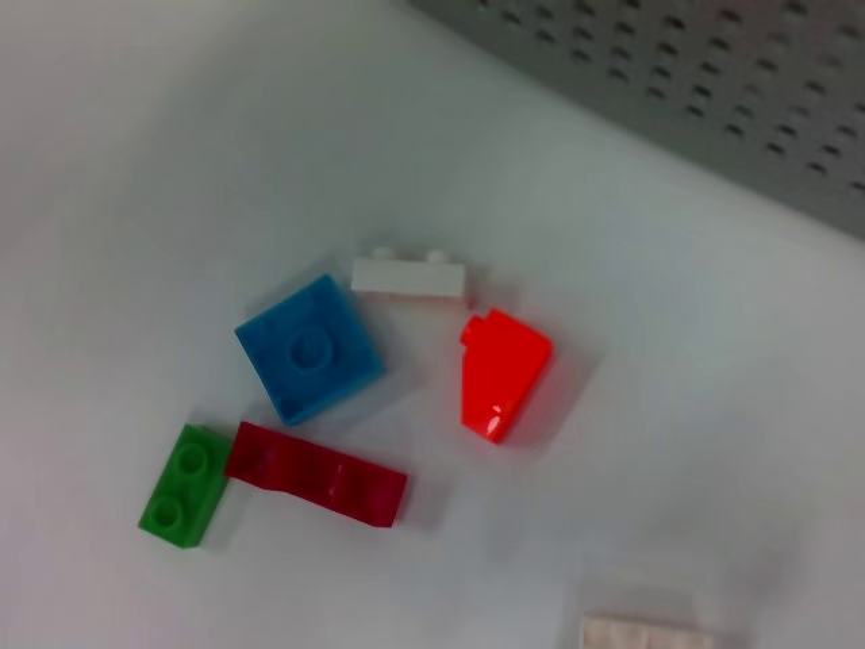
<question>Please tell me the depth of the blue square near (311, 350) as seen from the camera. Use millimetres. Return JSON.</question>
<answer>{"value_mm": 230}</answer>
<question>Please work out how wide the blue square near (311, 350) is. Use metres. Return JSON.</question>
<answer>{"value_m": 0.032}</answer>
